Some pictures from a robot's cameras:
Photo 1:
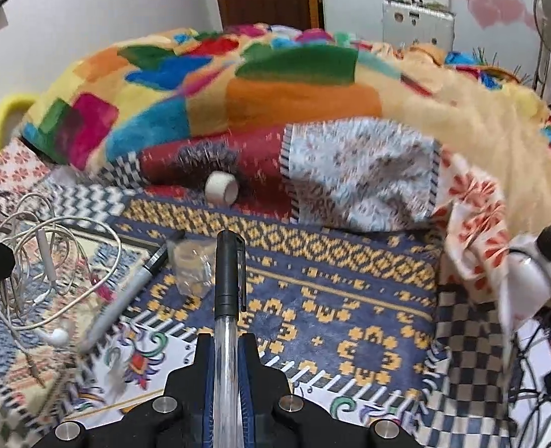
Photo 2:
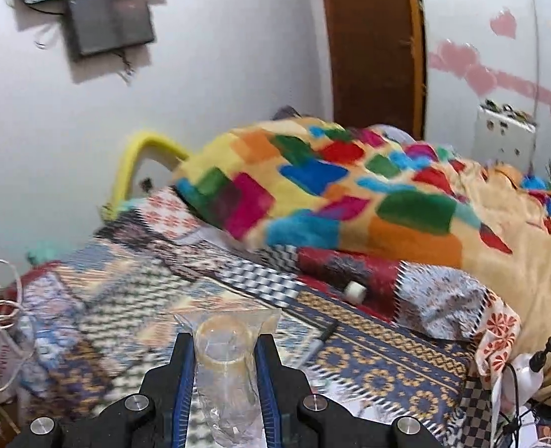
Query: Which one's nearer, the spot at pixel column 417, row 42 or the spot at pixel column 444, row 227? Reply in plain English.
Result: The spot at pixel column 444, row 227 is nearer.
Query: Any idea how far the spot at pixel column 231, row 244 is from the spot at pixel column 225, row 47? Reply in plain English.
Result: About 1.459 m, straight-line.
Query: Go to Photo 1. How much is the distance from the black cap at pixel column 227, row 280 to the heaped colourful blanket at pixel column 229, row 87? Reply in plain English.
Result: roughly 0.288 m
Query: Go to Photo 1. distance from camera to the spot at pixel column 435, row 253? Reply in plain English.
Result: About 0.248 m.
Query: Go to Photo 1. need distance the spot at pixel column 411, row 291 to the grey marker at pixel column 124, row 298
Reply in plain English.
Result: Best guess: 0.213 m.
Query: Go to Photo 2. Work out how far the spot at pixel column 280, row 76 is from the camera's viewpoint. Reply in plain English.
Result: Maybe 2.160 m.
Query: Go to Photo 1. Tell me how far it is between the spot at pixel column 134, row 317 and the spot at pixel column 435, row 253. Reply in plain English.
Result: About 0.254 m, straight-line.
